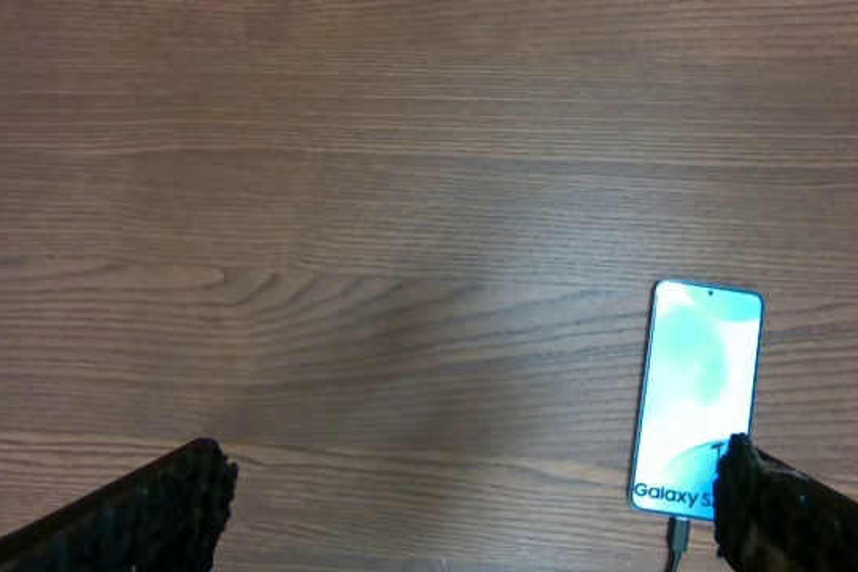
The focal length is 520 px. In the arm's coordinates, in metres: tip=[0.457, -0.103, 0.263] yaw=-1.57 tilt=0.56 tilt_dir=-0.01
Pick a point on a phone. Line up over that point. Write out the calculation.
Phone: pixel (696, 391)
Where the gripper would land: (473, 373)
Gap right in the picture ~ 0.153 m
Gap up in the picture ~ -0.010 m
Picture right, in the arm's axes = (cos(yaw), sin(yaw)) = (cos(-1.57), sin(-1.57)) = (0.001, -1.000)
Picture up, in the arm's axes = (-sin(yaw), cos(yaw)) = (1.000, 0.001)
Move = gap right * picture right + gap up * picture up = 0.153 * (0.001, -1.000) + (-0.010) * (1.000, 0.001) = (-0.010, -0.153) m
Goal = tip + move = (0.457, -0.103) + (-0.010, -0.153) = (0.447, -0.256) m
Distance to move = sqrt((-0.010)**2 + (-0.153)**2) = 0.153 m
Lined up already (within 0.02 m)? 0.153 >= 0.02, so no
